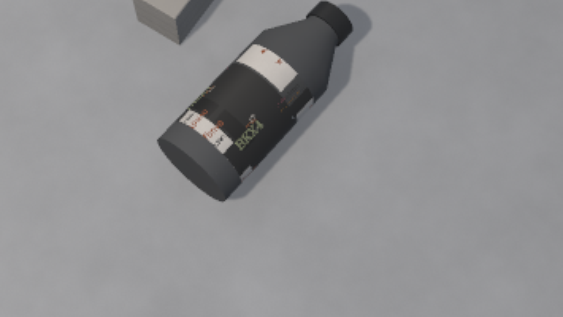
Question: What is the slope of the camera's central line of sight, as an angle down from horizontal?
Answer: About 71°

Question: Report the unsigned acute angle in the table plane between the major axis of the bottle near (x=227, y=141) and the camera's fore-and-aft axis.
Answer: About 37°

